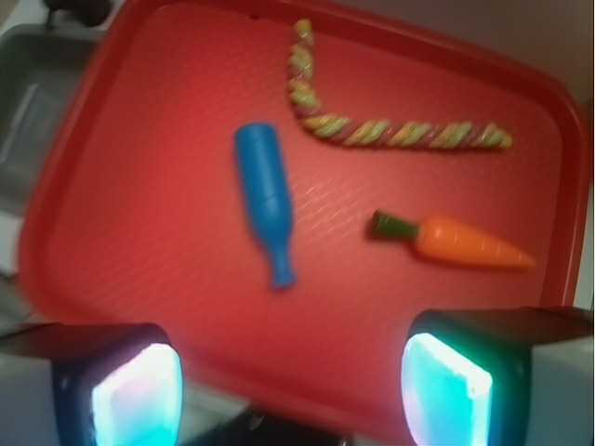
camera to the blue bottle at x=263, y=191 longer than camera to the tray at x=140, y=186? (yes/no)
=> no
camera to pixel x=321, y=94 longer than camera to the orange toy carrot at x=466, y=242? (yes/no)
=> yes
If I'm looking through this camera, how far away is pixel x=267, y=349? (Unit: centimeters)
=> about 21.7 cm
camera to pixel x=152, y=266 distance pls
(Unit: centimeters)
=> about 22.8 cm
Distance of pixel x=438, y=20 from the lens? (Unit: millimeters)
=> about 236 mm
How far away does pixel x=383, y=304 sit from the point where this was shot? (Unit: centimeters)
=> about 21.9 cm
